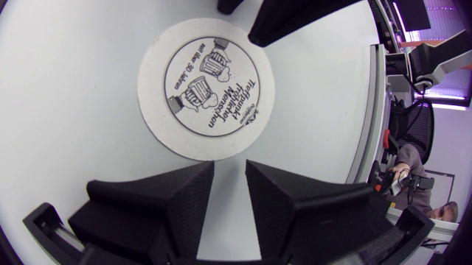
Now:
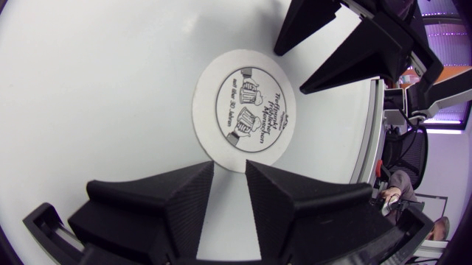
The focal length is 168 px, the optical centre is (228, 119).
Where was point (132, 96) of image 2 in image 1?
[92, 68]
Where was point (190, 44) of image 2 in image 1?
[149, 8]
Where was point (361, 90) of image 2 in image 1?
[361, 57]
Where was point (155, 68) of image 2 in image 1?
[114, 36]
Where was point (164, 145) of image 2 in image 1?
[124, 114]
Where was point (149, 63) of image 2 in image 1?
[107, 34]
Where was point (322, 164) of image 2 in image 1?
[321, 132]
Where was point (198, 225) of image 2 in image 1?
on the gripper
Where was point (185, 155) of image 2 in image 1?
[148, 123]
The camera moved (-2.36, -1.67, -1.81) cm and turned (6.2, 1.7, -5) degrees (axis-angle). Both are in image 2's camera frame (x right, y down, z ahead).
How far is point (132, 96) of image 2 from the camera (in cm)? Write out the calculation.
In image 1: (92, 68)
Lens distortion: too large to triangulate
Depth ≈ 9.6 cm
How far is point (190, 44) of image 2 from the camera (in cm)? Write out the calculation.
In image 1: (149, 8)
Lens distortion: too large to triangulate
Depth ≈ 11.3 cm
